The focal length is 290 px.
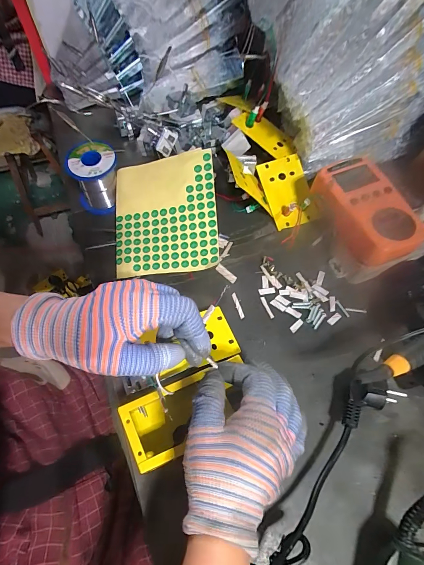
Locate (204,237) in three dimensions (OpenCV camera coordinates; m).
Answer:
(-0.013, -0.051, 0.376)

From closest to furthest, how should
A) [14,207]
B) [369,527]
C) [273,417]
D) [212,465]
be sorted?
[212,465]
[273,417]
[369,527]
[14,207]

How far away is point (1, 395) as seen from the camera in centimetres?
31.0

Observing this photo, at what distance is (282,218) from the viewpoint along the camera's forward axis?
16.74 inches

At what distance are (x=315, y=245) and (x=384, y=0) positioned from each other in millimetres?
224

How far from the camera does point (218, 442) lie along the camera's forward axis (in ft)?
0.619

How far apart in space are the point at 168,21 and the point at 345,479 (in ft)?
2.136

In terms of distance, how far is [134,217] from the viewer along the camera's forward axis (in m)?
0.391

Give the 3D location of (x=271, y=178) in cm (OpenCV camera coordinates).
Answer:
(7.5, -13.4, 44.1)

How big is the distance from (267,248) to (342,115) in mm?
169

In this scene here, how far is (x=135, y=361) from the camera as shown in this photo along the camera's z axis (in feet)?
0.663

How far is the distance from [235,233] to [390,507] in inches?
13.35

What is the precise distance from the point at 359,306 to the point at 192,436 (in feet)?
0.862

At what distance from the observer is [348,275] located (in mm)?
386

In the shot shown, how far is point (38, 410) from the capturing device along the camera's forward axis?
31.6 centimetres

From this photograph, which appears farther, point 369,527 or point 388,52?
point 388,52

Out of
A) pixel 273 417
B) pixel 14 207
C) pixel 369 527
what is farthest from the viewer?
pixel 14 207

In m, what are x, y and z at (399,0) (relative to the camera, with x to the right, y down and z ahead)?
(0.165, -0.249, 0.336)

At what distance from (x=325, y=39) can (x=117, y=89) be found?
337 mm

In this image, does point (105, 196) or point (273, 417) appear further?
point (105, 196)

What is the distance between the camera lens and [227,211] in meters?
0.434

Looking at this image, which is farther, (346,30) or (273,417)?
(346,30)

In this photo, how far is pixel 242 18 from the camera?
537 mm
